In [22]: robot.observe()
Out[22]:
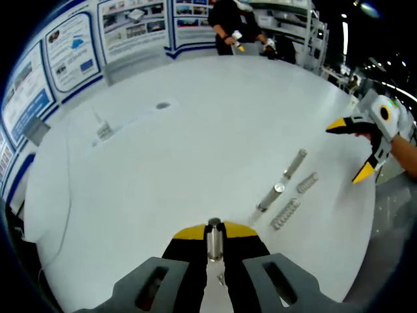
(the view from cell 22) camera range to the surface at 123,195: 17.9 centimetres
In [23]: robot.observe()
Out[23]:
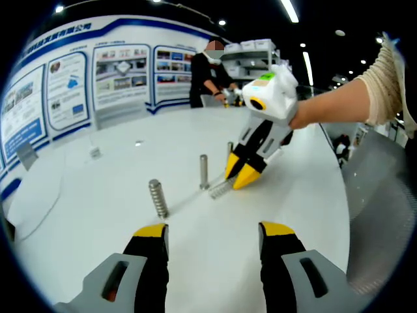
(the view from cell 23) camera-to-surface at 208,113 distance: 98.5 centimetres
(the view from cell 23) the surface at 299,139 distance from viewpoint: 48.2 centimetres
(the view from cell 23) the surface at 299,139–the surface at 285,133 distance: 39.8 centimetres
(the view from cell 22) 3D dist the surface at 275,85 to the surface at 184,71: 41.7 centimetres
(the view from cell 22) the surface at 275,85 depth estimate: 46.4 centimetres
